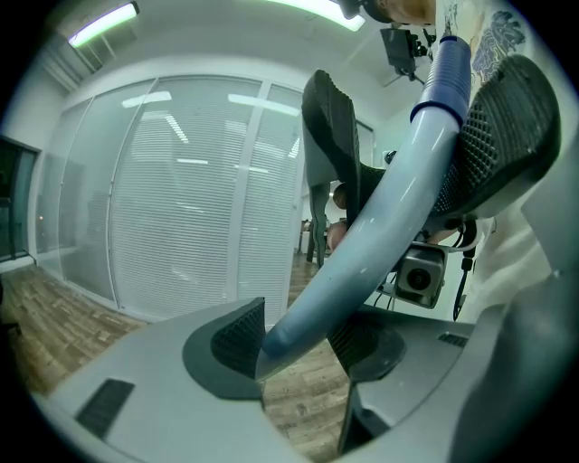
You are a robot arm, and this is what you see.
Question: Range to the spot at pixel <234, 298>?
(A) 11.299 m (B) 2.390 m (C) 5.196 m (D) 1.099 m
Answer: D

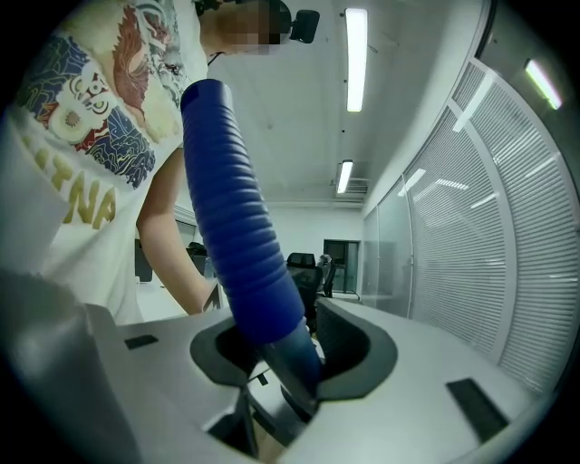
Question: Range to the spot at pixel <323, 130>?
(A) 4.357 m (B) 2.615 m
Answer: B

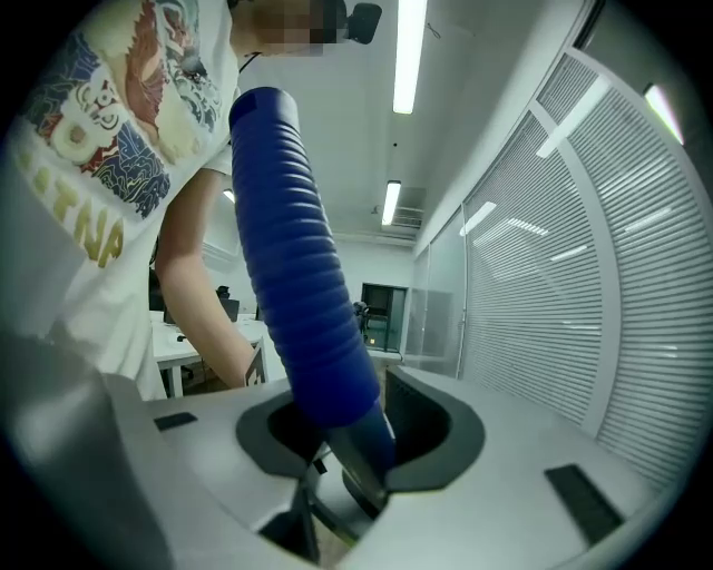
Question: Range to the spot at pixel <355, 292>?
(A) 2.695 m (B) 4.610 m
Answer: B

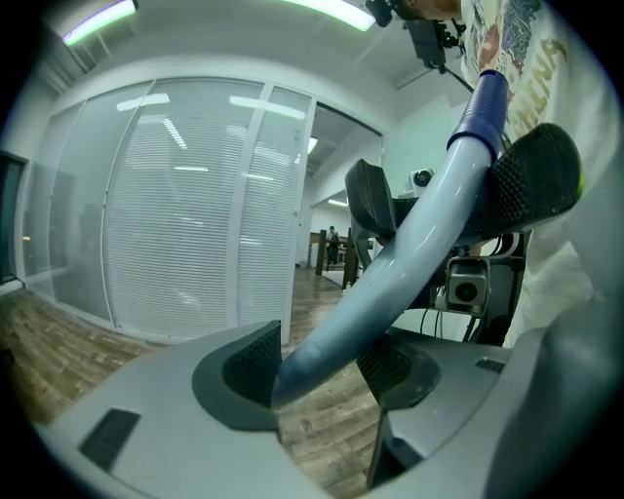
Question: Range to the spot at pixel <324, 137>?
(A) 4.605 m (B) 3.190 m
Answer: B

